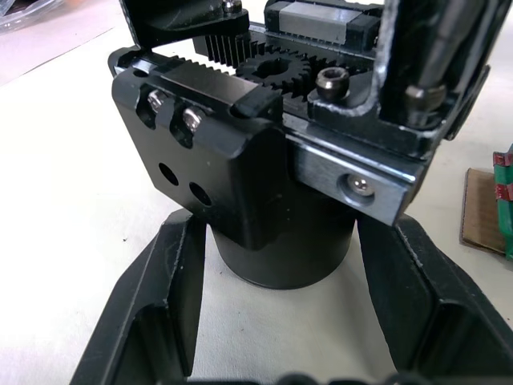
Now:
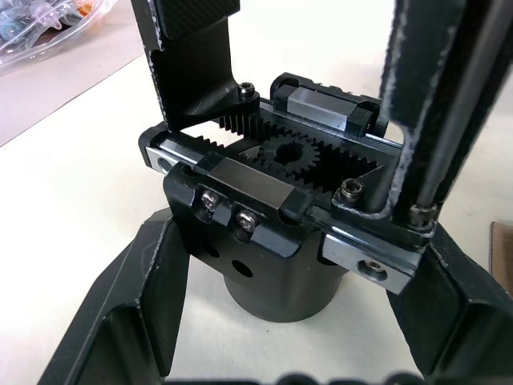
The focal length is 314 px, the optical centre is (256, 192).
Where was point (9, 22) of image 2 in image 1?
out of view
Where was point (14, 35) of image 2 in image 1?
out of view
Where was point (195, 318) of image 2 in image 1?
hidden
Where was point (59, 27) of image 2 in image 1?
out of view
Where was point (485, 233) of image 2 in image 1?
[460, 180]
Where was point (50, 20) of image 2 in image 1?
out of view
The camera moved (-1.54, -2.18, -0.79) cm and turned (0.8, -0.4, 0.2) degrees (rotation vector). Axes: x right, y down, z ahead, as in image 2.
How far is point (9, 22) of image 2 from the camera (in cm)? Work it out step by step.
Match in image 1: out of view, so can't triangulate
Estimated depth ≈ 35.5 cm
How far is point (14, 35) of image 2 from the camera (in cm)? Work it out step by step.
Match in image 1: out of view, so can't triangulate
Estimated depth ≈ 34.0 cm
